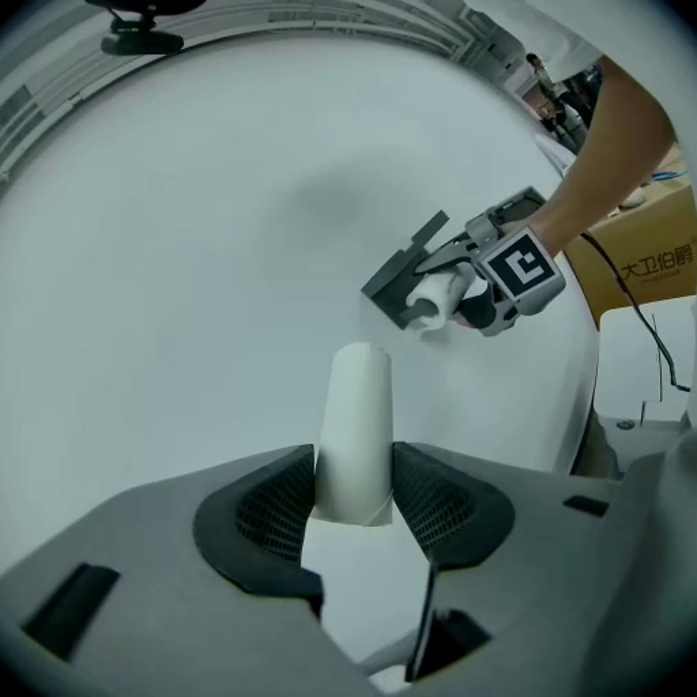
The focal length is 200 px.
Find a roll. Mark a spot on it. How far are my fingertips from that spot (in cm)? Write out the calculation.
Where the fingertips would meet: at (366, 440), depth ≈ 11.0 cm
Roll: at (355, 448), depth ≈ 9.3 cm
Forward = object depth - fingertip depth = 9.3 - 11.0 = -1.7 cm
Right of the fingertips ≈ -0.6 cm
Down from the fingertips ≈ -0.4 cm
Total distance = √(forward² + right² + down²) = √((-1.7)² + (-0.6)² + (-0.4)²) = 1.8 cm
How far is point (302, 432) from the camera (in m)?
0.301
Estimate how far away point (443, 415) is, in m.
0.354
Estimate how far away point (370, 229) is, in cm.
35.7
